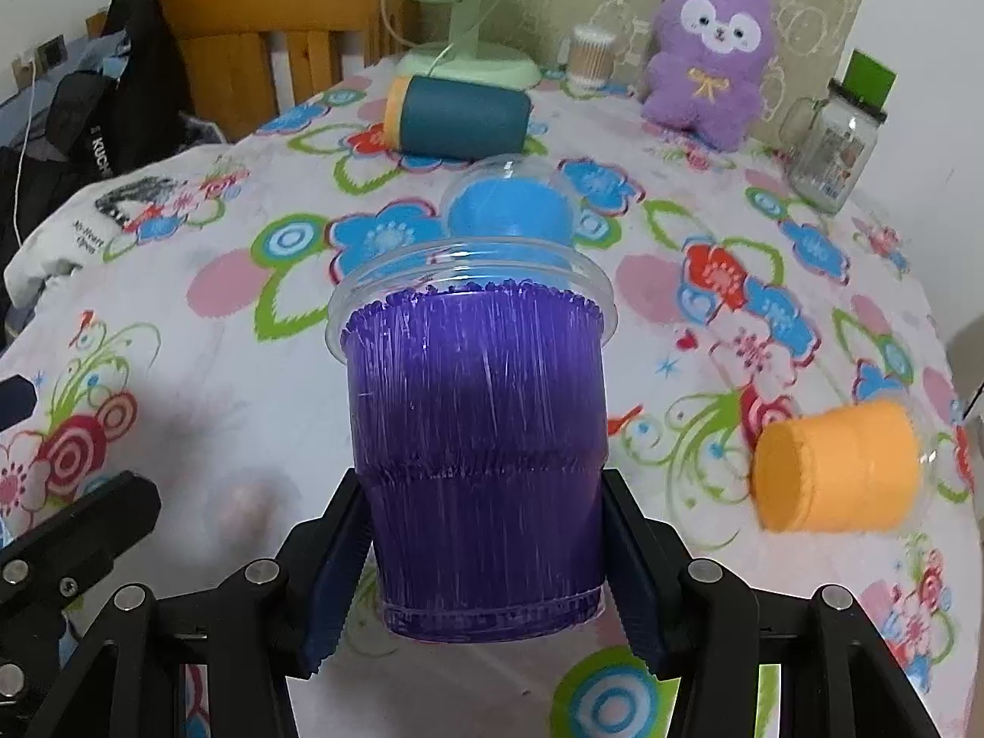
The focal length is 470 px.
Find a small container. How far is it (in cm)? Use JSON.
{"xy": [475, 377], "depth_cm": 9.0}
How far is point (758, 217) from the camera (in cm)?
35.9
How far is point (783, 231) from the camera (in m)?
0.352
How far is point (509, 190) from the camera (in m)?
0.219
